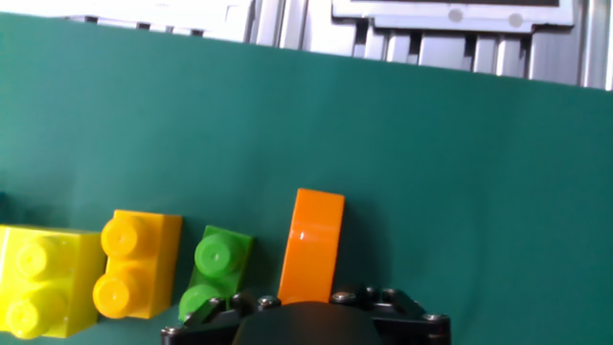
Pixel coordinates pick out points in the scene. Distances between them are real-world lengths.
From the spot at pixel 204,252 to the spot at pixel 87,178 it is 11.3 cm.
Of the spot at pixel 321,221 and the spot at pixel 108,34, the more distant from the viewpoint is the spot at pixel 108,34.
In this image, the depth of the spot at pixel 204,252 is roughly 26.5 cm.
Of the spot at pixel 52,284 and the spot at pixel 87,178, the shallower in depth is the spot at pixel 52,284.
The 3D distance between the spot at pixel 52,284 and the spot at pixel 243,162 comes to 14.0 cm.
